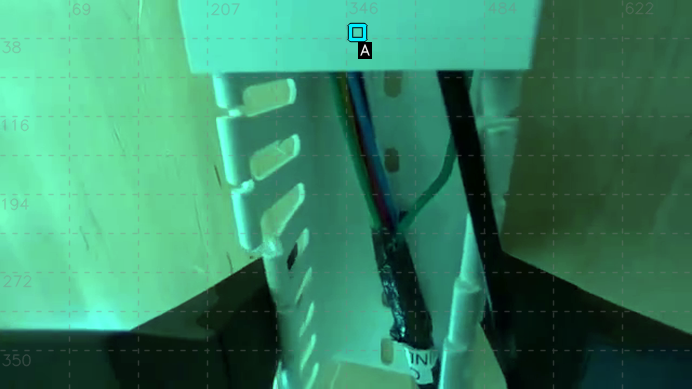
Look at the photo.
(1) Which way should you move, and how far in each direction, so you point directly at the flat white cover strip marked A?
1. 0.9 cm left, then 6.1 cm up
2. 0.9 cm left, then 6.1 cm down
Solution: 1. 0.9 cm left, then 6.1 cm up
